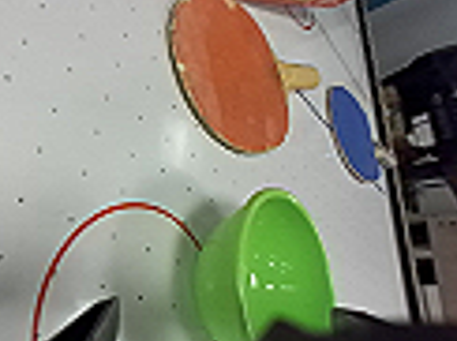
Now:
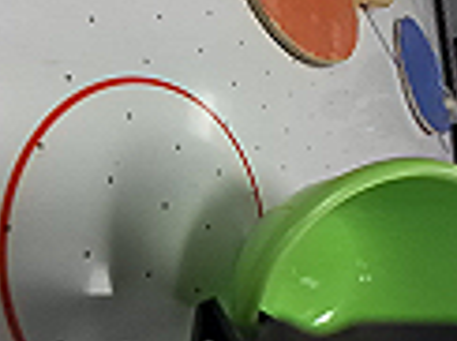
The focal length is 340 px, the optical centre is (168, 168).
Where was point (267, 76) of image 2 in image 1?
[215, 174]
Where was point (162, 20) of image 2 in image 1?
[134, 156]
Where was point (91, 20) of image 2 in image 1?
[85, 172]
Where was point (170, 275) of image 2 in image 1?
out of view
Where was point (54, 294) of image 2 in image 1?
out of view
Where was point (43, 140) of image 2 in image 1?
[57, 268]
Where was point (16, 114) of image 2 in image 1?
[41, 254]
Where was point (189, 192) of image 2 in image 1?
[157, 282]
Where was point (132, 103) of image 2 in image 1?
[115, 225]
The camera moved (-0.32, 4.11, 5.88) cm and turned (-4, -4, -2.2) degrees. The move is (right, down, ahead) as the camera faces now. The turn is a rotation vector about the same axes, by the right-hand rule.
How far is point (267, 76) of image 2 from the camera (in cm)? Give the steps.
Same point in image 1: (215, 174)
Lens distortion: small
Without the rotation = (215, 174) rotated by (4, 4, 2.2) degrees = (240, 152)
Shift in y = 152 − 76 = 76 px
Pixels from centre = 152 − 168 = -16 px
Depth = (focal length × move down − pixels from centre × move ahead) ÷ shift = (340 × 4.11 − (-16) × 5.88) ÷ 76 = (1397.4 − (-94.08)) ÷ 76 = 1491.48 ÷ 76 = 19.6 cm
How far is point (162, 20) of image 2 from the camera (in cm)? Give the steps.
Same point in image 1: (134, 156)
Lens distortion: small
Without the rotation = (134, 156) rotated by (4, 4, 2.2) degrees = (159, 131)
Shift in y = 131 − 20 = 111 px
Pixels from centre = 131 − 168 = -37 px
Depth = (focal length × move down − pixels from centre × move ahead) ÷ shift = (340 × 4.11 − (-37) × 5.88) ÷ 111 = (1397.4 − (-217.56)) ÷ 111 = 1614.96 ÷ 111 = 14.5 cm
